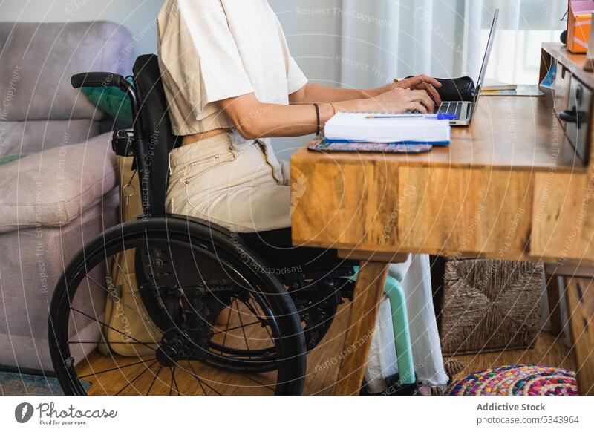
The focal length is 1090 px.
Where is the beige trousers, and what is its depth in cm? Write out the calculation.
Location: (265, 205)
Edge pixels: (185, 145), (445, 377)
Apparent size = sqrt((445 - 185)^2 + (377 - 145)^2) = 348 px
Real size: about 81.3 cm
Distance = focal length * real size / apparent size = 1090 * 81.3 / 348 = 254.6 cm
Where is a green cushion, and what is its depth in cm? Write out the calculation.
Location: (111, 102)
Edge pixels: (83, 87), (132, 121)
Apparent size = sqrt((132 - 83)^2 + (121 - 87)^2) = 60 px
Real size: about 19.3 cm
Distance = focal length * real size / apparent size = 1090 * 19.3 / 60 = 350.6 cm
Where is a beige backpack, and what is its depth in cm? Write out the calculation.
Location: (127, 285)
Edge pixels: (125, 157), (128, 356)
Apparent size = sqrt((128 - 125)^2 + (356 - 157)^2) = 199 px
Real size: about 55.6 cm
Distance = focal length * real size / apparent size = 1090 * 55.6 / 199 = 304.5 cm
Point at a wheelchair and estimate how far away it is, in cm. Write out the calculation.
Location: (197, 286)
Edge pixels: (72, 82), (413, 381)
Apparent size = sqrt((413 - 72)^2 + (381 - 82)^2) = 454 px
Real size: about 105.4 cm
Distance = focal length * real size / apparent size = 1090 * 105.4 / 454 = 253.1 cm
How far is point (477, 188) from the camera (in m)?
2.037
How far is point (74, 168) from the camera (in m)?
2.969
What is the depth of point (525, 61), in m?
3.563
